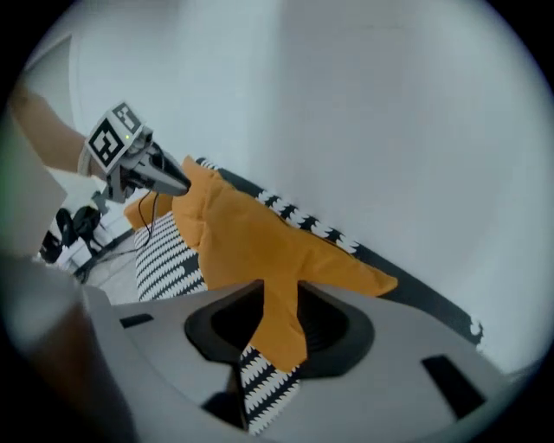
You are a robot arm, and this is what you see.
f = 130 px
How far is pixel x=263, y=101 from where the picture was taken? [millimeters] 262
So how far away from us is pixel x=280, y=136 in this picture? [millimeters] 290
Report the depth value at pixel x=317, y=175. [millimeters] 272
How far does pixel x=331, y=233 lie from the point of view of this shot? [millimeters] 285
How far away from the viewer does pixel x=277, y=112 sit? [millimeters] 257
